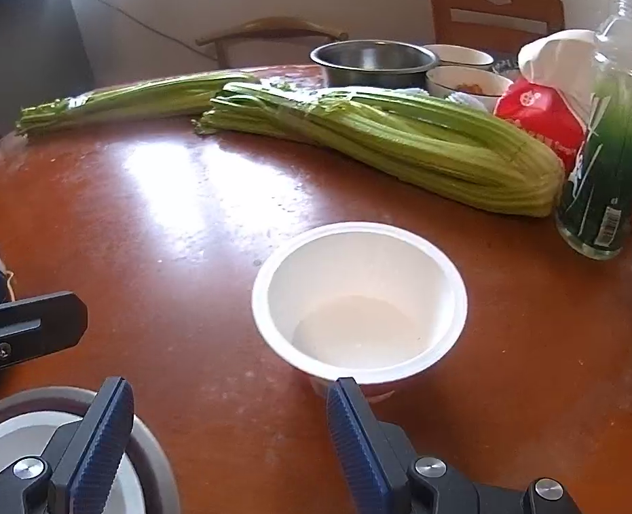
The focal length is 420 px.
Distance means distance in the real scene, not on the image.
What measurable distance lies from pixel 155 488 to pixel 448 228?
277 millimetres

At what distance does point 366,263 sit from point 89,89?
4.612 feet

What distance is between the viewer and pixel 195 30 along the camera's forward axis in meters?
1.20

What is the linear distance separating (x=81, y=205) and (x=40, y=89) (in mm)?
920

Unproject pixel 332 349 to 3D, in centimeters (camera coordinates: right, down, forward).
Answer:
(1.1, 5.3, 23.8)

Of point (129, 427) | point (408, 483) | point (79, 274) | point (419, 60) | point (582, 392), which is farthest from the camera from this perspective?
point (419, 60)

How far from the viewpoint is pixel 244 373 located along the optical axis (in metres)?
0.23

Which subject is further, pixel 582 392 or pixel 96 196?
pixel 96 196

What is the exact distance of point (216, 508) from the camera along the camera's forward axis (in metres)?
0.17

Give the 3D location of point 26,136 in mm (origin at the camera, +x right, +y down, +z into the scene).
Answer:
(-473, -213, 559)

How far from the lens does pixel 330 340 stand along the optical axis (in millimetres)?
242

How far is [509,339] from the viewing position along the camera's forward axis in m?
0.24

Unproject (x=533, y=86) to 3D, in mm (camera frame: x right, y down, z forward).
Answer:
(224, -167, 353)

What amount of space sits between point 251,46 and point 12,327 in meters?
1.34

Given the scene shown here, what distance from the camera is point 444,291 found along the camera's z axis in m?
0.21

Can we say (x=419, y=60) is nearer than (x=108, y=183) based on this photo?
No

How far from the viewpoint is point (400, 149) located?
0.34 meters

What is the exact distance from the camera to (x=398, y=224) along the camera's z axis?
0.33m

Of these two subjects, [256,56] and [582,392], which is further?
[256,56]

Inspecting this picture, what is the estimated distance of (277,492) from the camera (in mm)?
180

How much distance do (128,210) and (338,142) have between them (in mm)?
210

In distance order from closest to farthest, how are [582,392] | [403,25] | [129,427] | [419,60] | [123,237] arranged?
[129,427], [582,392], [123,237], [419,60], [403,25]

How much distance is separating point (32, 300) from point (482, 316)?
25.0 cm
